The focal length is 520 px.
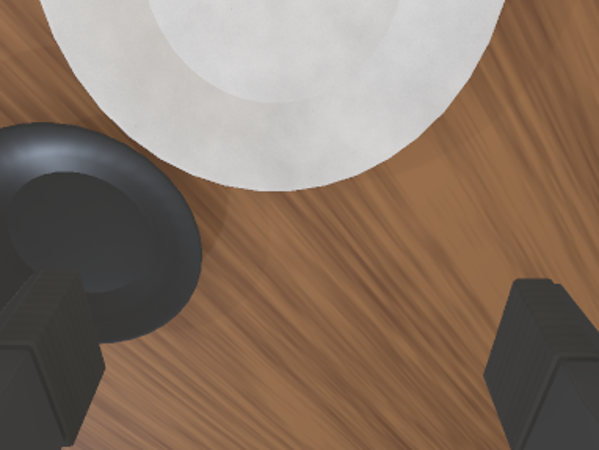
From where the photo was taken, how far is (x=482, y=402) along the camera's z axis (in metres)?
0.47

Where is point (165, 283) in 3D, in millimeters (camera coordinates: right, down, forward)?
(-98, 43, 372)

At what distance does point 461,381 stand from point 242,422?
20.2cm

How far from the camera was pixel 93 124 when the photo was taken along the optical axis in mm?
326

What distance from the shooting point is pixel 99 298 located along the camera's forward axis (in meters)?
0.38

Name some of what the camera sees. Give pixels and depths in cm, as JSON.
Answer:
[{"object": "plate", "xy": [272, 11], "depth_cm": 29.6}]

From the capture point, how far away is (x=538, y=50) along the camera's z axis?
318mm

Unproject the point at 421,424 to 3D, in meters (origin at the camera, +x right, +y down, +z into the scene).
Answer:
(0.114, 0.188, 0.476)

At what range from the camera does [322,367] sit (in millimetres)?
436

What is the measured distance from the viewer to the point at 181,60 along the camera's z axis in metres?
0.31

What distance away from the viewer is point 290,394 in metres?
0.45

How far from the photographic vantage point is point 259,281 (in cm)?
38.9
